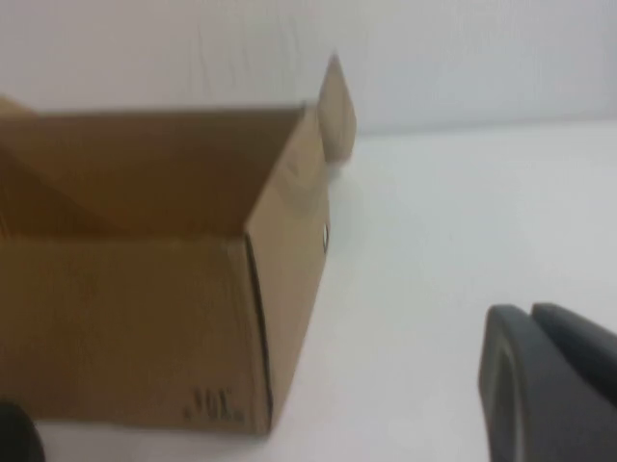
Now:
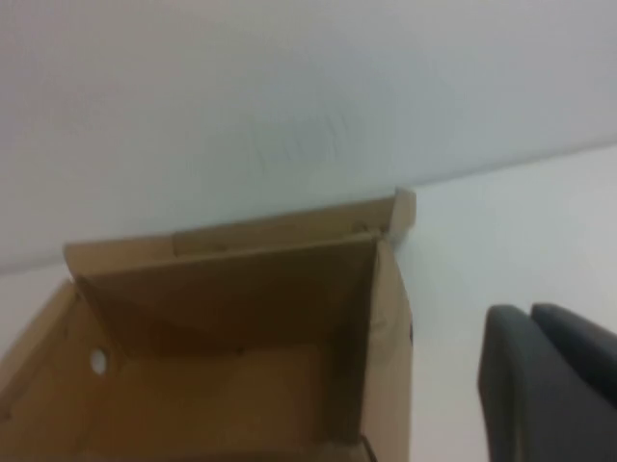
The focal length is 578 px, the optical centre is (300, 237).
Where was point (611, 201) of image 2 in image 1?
[538, 167]
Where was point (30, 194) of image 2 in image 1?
out of view
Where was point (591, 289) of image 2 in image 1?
[505, 225]
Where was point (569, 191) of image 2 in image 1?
[498, 158]
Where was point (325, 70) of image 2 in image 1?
out of view
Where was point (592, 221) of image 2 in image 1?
[516, 179]
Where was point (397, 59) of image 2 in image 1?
out of view
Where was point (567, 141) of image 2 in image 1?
[504, 116]
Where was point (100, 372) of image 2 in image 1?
out of view
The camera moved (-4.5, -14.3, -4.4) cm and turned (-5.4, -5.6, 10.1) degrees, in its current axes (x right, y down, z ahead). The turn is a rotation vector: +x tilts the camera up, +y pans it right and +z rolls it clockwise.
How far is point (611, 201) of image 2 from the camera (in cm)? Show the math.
Same point in image 1: (538, 167)
Lens distortion: small
Corrected for the turn = (538, 167) rotated by (5.4, 5.6, -10.1) degrees = (590, 58)
Shift in y = 58 - 201 = -143 px
Pixels from centre = 58 - 237 = -179 px
Depth = (focal length * move down - pixels from centre * move ahead) / shift = (578 * (-14.3) - (-179) * (-4.4)) / (-143) = (-8265.4 - 787.6) / (-143) = -9053 / (-143) = 63.3 cm
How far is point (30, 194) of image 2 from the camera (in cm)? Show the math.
Same point in image 1: out of view, so can't triangulate
Depth by eye: about 82.4 cm
